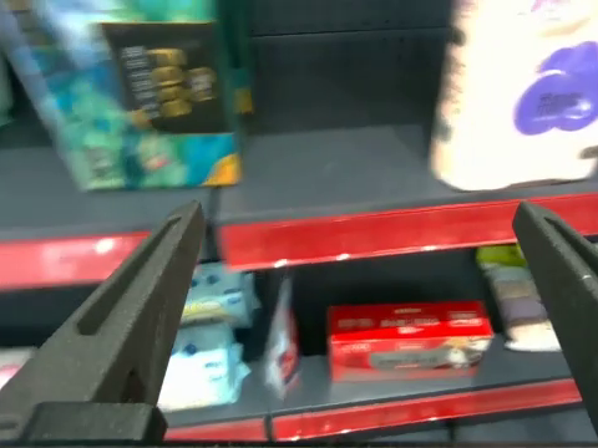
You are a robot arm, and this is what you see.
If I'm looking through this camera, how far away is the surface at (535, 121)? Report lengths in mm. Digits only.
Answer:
317
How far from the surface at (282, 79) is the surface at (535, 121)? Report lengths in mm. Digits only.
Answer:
347
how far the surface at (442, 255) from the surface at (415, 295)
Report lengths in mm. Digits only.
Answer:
123
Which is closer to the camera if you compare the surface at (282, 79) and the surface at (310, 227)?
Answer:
surface at (310, 227)
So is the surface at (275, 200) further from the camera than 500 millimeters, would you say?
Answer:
no
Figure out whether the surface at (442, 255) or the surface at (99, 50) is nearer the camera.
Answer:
surface at (99, 50)
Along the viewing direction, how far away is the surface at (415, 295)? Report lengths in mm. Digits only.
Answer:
790
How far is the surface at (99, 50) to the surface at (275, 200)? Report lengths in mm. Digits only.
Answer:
172
